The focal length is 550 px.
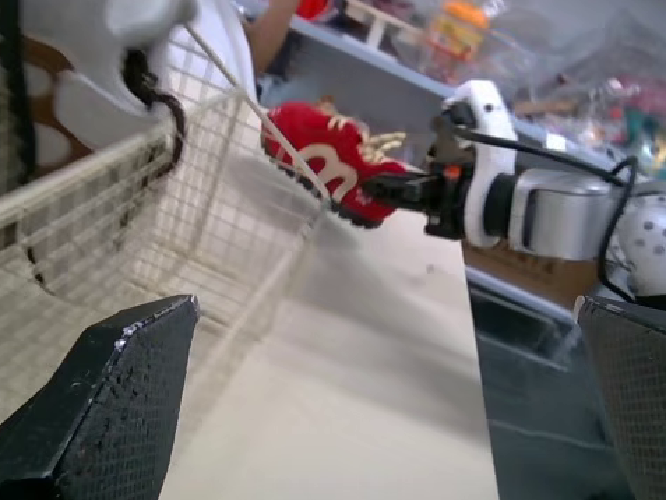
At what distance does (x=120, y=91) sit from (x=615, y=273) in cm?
34.9

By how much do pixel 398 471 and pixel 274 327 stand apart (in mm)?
128

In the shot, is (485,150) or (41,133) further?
(485,150)

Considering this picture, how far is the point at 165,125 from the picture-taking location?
21.9 centimetres

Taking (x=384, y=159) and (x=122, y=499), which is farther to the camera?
(x=384, y=159)

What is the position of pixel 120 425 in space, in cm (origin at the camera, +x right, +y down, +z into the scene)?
(-2.7, 2.2, 6.8)

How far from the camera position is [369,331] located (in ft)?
1.365

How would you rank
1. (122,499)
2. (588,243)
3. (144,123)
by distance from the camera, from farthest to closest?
(588,243) → (144,123) → (122,499)

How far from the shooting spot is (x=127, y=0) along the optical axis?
20.1 centimetres

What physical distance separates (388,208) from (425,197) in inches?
2.04

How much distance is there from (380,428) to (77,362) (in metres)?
0.294

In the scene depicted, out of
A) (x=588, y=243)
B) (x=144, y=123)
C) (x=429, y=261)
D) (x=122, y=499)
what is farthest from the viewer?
(x=429, y=261)

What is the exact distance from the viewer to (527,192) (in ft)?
1.269

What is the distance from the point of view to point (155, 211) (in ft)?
0.888

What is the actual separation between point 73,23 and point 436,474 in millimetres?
294

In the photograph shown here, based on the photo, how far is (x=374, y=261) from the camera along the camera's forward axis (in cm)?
50.2

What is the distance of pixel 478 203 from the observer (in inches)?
15.93

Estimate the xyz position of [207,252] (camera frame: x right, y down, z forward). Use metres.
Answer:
(-0.091, 0.002, 0.400)

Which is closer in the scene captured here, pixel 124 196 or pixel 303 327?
pixel 124 196

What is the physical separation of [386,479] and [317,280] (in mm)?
179

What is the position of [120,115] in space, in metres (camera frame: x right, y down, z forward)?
(-0.080, -0.051, 0.211)

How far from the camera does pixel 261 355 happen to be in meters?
0.355

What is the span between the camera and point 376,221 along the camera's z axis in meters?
0.496
